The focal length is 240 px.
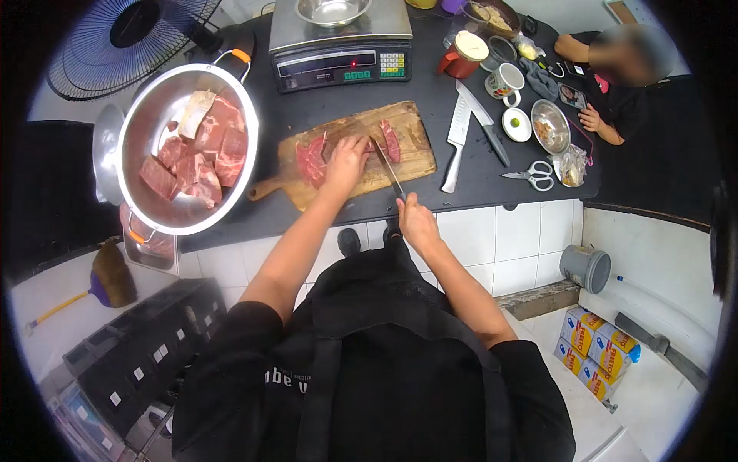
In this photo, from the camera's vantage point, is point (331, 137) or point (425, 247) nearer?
point (425, 247)

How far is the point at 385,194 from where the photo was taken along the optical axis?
57.8 cm

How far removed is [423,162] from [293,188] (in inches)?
12.47

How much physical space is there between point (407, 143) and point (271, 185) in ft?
1.127

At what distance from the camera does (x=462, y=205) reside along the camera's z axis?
0.576m

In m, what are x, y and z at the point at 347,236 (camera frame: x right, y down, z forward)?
(-0.120, 0.032, 1.324)

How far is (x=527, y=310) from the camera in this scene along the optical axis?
4.161 feet

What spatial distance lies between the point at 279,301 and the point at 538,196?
0.728m

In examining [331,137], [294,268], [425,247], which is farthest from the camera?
[331,137]

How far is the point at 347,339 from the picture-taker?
0.207 metres

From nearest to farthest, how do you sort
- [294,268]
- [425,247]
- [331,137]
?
[294,268], [425,247], [331,137]

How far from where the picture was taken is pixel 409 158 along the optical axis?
53.4cm

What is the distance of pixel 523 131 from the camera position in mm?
519

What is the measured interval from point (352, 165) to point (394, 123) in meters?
0.176

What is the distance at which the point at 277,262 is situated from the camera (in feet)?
1.060

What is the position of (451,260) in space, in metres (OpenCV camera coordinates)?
(0.147, 0.051, 0.401)

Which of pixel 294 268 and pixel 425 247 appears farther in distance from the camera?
pixel 425 247

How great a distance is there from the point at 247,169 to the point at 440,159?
1.466ft

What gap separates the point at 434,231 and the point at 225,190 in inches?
18.63

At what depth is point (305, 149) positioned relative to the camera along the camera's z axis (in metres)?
0.513

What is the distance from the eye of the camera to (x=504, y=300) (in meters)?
1.379

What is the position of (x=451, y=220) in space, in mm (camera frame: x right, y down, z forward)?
(500, -69, 1373)

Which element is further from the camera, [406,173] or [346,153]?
[406,173]
